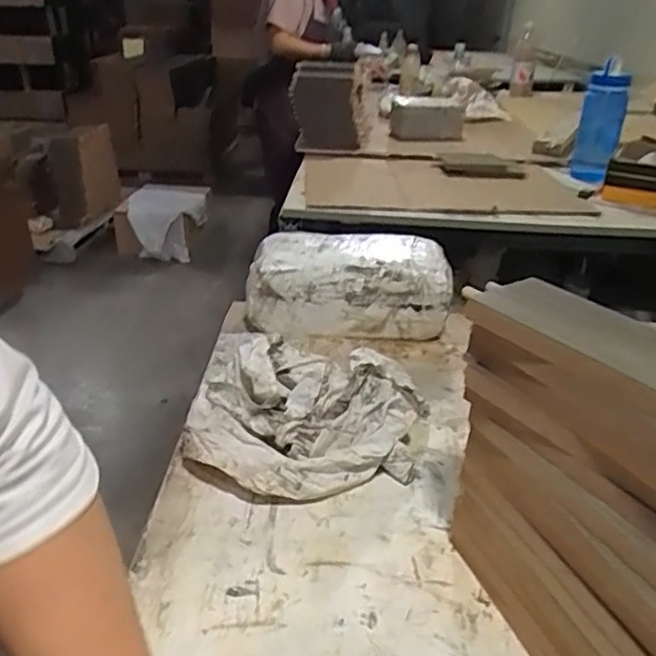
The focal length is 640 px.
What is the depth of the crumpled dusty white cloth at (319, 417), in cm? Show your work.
Opposite edges: (187, 416), (427, 416)
Actual size ≈ 21.7 cm
Apparent size = 427 - 187 = 240 px
Distance from the camera = focal length * actual size / apparent size = 640 * 21.7 / 240 = 57.9 cm
